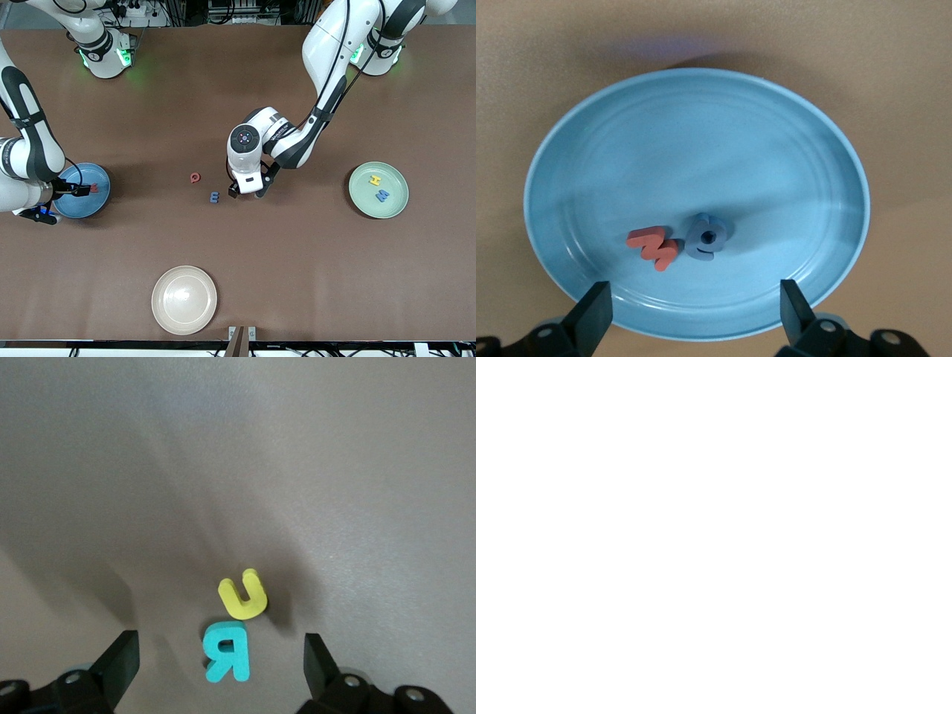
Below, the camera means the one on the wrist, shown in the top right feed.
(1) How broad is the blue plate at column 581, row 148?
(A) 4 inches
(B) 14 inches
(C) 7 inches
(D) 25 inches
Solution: C
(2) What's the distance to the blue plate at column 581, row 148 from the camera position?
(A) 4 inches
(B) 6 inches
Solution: B
